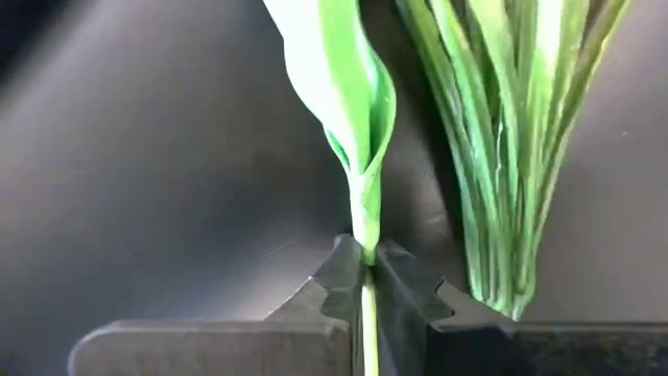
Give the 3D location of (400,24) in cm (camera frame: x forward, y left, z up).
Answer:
(9.8, -1.8, 4.9)

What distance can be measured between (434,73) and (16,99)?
0.440ft

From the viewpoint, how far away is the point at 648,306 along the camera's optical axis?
4.37 inches

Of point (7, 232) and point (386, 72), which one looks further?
point (7, 232)

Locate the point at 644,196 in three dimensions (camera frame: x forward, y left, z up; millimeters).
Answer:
(105, -96, -2)

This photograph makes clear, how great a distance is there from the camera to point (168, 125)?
109 mm

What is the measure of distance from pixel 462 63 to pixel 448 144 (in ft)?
0.079

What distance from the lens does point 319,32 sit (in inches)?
3.24

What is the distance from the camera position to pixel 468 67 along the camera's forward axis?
9.1 centimetres

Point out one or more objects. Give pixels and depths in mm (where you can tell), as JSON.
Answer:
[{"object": "folded leaf", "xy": [350, 94], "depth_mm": 89}, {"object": "thin green stem", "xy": [364, 256]}]

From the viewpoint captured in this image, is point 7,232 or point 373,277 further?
point 7,232

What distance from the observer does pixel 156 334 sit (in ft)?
0.113

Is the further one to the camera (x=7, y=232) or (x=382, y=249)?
(x=7, y=232)

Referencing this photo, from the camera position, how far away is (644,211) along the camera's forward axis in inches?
4.15

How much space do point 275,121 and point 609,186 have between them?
107 mm

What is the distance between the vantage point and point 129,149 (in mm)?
111

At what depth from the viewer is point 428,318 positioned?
0.192 feet

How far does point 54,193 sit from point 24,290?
40 millimetres
